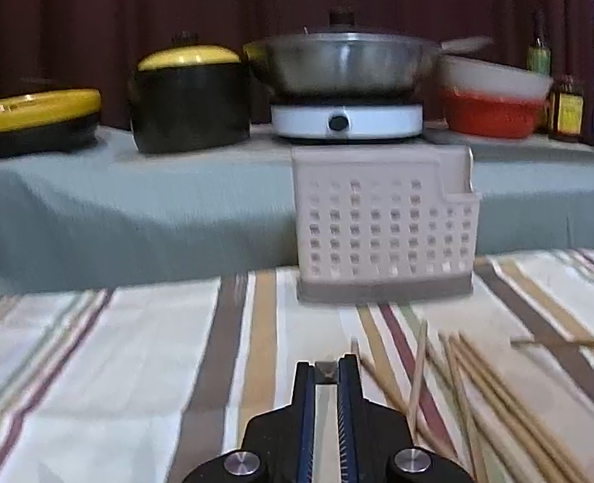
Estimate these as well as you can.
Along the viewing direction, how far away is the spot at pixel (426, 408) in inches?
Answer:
10.9 inches.
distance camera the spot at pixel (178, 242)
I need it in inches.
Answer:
22.3 inches.
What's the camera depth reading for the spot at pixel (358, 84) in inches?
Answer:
23.7 inches.
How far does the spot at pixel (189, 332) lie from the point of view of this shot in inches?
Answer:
15.5 inches.
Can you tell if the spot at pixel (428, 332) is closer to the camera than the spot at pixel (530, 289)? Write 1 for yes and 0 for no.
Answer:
1
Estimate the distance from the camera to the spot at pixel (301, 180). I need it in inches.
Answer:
15.8 inches.
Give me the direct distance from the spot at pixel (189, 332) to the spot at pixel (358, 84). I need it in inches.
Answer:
16.3 inches.
